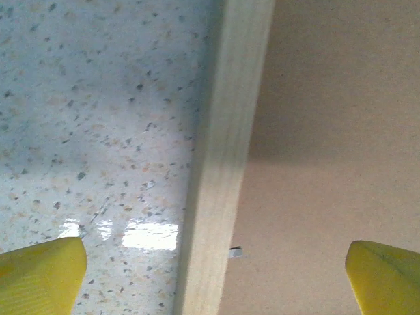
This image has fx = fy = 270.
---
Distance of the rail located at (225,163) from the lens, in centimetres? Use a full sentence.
The distance between the lens and the rail located at (225,163) is 11.4 cm.
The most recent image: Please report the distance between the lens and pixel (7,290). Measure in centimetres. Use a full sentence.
The camera sees pixel (7,290) at a depth of 6.1 cm.
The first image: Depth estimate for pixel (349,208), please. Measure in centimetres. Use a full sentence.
The picture puts pixel (349,208) at a depth of 15.0 cm.
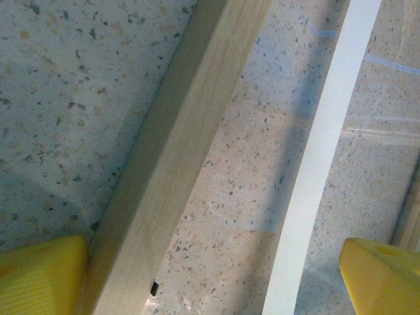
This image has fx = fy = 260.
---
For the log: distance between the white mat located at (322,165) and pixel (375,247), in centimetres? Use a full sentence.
Pixel (375,247) lies at a distance from the white mat located at (322,165) of about 9.8 cm.
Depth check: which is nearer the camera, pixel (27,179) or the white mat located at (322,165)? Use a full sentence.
The nearer to the camera, of pixel (27,179) and the white mat located at (322,165), is pixel (27,179).
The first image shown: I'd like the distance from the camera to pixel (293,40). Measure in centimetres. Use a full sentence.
The camera sees pixel (293,40) at a depth of 11.6 cm.
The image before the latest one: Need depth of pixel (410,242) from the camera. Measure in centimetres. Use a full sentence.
Looking through the camera, pixel (410,242) is about 16.4 cm away.
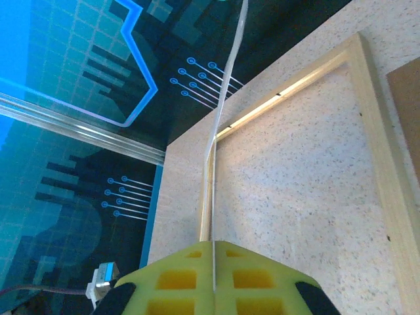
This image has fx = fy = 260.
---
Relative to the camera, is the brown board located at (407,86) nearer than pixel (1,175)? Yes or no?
Yes
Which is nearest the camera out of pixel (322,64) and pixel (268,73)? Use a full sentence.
Of the two, pixel (322,64) and pixel (268,73), the one nearest the camera is pixel (322,64).
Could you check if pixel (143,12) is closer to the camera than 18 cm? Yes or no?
No
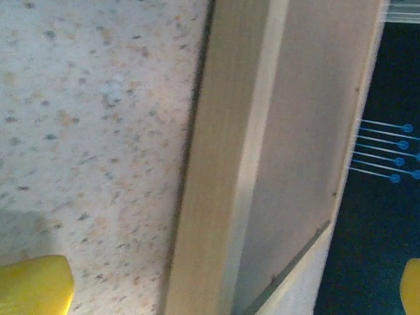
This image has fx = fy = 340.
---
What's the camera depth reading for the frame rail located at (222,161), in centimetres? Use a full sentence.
The depth of the frame rail located at (222,161) is 13.9 cm.
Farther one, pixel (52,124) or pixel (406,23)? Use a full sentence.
Comparing pixel (52,124) with pixel (406,23), the object at greater depth is pixel (406,23).
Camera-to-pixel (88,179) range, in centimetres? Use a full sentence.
The distance from the camera to pixel (88,179) is 10.9 cm.
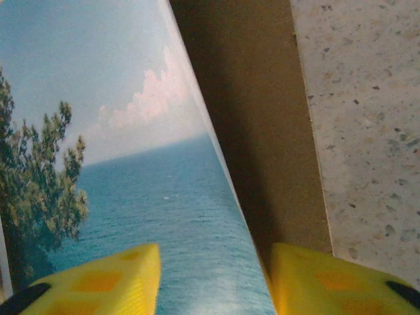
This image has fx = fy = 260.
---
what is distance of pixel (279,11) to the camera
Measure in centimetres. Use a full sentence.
Pixel (279,11) sits 10.0 cm from the camera.
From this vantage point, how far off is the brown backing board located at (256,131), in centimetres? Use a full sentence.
The estimated depth of the brown backing board located at (256,131) from the camera is 10.8 cm.
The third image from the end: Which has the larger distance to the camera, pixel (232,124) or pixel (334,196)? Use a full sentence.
Looking at pixel (232,124) and pixel (334,196), the one further back is pixel (232,124).
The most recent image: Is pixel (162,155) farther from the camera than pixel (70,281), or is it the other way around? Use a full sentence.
Of pixel (162,155) and pixel (70,281), the more distant from the viewpoint is pixel (162,155).
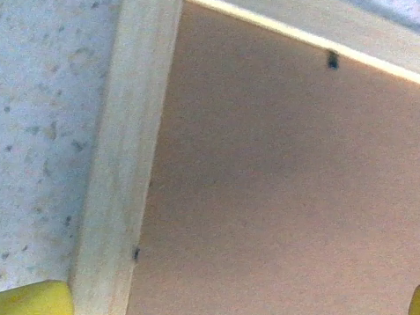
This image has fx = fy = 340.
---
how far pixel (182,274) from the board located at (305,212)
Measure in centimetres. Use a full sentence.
The distance from pixel (182,274) to the board located at (305,212) is 6.0 cm.
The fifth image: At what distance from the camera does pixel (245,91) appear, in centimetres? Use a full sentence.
The distance between the camera and pixel (245,91) comes out to 11.0 cm.
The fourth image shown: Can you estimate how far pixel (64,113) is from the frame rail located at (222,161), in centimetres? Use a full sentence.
A string stretched from the frame rail located at (222,161) to pixel (64,113) would measure 6.4 cm.
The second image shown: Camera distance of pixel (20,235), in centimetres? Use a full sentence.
The camera is separated from pixel (20,235) by 8.7 cm.
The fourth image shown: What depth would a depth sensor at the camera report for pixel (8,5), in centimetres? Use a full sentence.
The picture puts pixel (8,5) at a depth of 7.8 cm.
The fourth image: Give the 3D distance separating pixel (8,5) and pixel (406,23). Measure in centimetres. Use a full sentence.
The direct distance between pixel (8,5) and pixel (406,23) works out to 82.7 cm.
